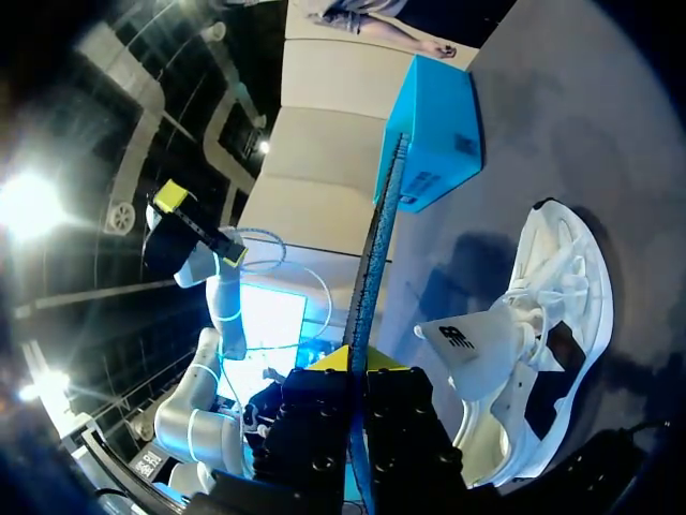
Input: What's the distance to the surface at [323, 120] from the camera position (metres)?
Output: 1.924 metres
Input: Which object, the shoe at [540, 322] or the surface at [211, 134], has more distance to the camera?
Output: the surface at [211, 134]
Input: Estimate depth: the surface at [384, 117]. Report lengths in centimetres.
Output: 197.5 centimetres
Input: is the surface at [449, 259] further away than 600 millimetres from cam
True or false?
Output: false
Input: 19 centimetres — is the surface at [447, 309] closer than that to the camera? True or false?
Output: false
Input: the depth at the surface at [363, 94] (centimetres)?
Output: 172.4 centimetres
